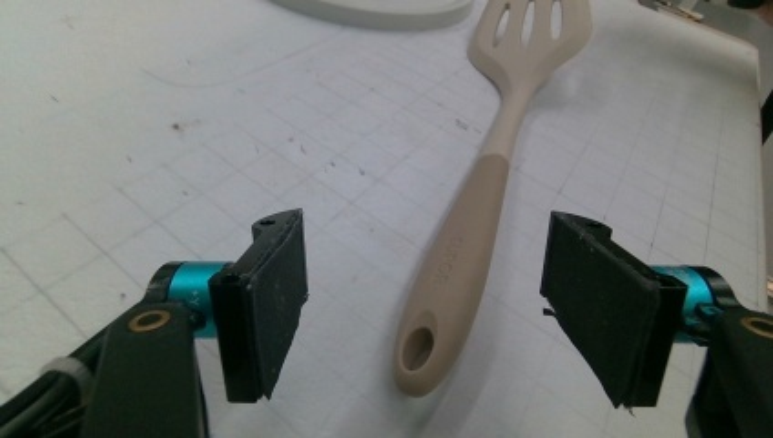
**Question:** In photo terms, if a rope tied to the cream slotted spatula seen at (x=533, y=31) is pulled rightwards, does the cream slotted spatula seen at (x=533, y=31) move away from the centre or toward the centre?
**Answer:** Away from the centre.

**Question:** Printing this photo line by line beginning at the top, would the cream slotted spatula seen at (x=533, y=31) start printing earlier than the handle seen at (x=443, y=300)?
**Answer:** Yes.

**Question:** If you read the image row by row starting at the bottom edge, which of the handle seen at (x=443, y=300) or the cream slotted spatula seen at (x=533, y=31) comes up first?
**Answer:** The handle.

**Question:** If the cream slotted spatula seen at (x=533, y=31) and the handle seen at (x=443, y=300) were towed in a line straight toward the camera, would the handle seen at (x=443, y=300) be in front?
**Answer:** Yes.

**Question:** If you covered the half of the photo that does show the cream slotted spatula seen at (x=533, y=31), which half would stay visible, right or left?
**Answer:** Left.

